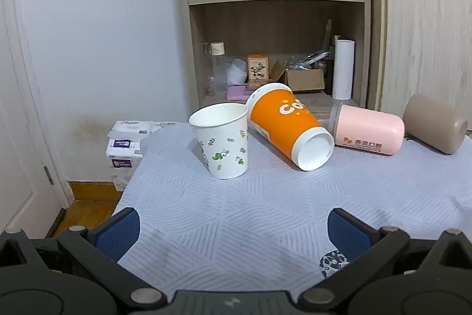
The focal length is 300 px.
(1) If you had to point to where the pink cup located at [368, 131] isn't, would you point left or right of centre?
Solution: left
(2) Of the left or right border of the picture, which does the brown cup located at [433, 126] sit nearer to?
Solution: right
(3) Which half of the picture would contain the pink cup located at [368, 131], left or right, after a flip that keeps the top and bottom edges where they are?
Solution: left
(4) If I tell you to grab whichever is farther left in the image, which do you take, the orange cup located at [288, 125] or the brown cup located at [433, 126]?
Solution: the orange cup
